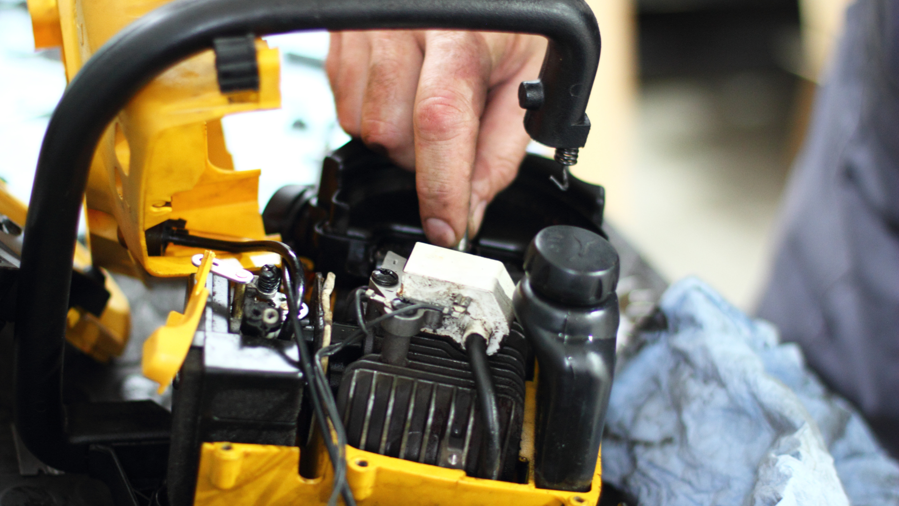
how wide the white plastic component at (461, 292) is? Roughly is fine.
About 4 cm.
Would a ruler show the black fuel cap at (572, 265) as wider than 2 cm?
yes
